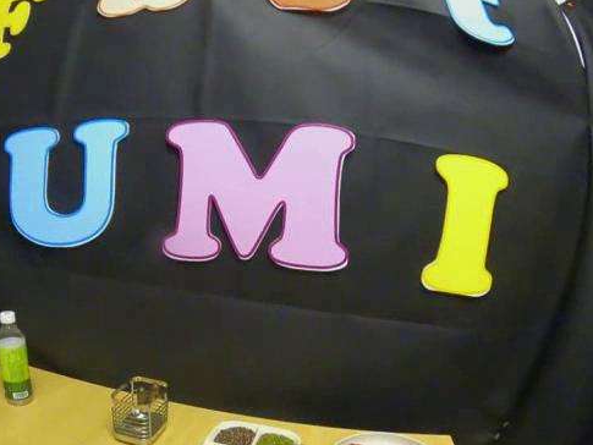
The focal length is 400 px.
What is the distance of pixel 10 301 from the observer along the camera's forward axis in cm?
74.8

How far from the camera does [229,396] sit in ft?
2.37

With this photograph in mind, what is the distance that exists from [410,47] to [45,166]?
818 mm

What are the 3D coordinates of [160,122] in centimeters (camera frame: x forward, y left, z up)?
(73.8, 25.1, 23.4)

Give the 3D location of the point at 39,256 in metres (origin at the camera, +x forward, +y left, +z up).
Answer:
(0.744, 0.555, -0.066)

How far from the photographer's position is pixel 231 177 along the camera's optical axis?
0.73 metres

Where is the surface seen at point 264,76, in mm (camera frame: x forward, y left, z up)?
(733, 44, 327)

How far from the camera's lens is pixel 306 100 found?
729 millimetres

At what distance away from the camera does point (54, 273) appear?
2.435 ft

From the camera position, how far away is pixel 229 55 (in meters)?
0.74

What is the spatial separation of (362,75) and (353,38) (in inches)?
3.90

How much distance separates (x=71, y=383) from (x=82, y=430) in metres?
0.21

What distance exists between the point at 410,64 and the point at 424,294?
0.51m

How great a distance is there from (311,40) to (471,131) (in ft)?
1.18

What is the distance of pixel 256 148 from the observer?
72.9 centimetres

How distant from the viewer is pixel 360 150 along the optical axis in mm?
725

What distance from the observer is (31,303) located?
745mm

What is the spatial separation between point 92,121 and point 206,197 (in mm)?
318
